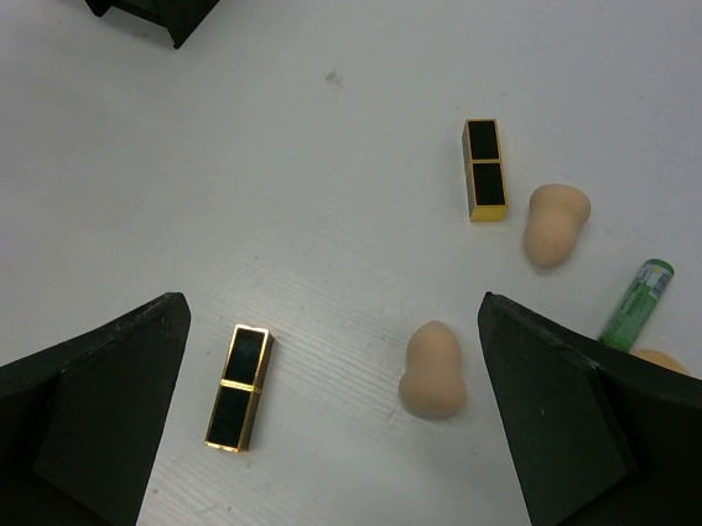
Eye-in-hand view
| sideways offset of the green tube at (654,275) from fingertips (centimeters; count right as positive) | +20.5 |
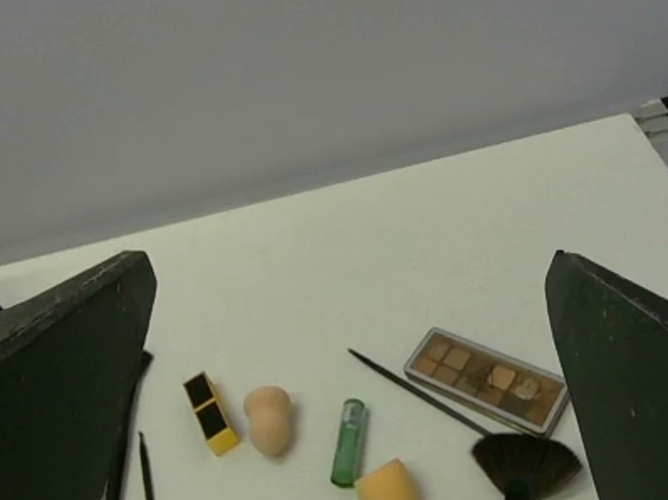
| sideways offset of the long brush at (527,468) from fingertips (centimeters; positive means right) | +12.8 |
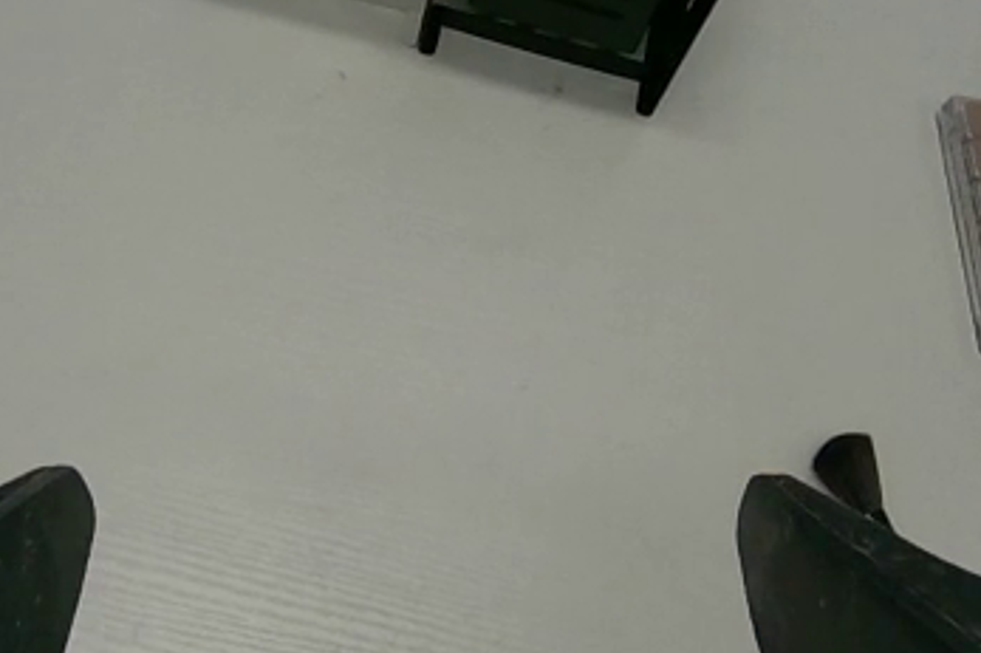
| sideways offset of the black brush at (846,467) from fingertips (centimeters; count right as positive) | +15.7 |
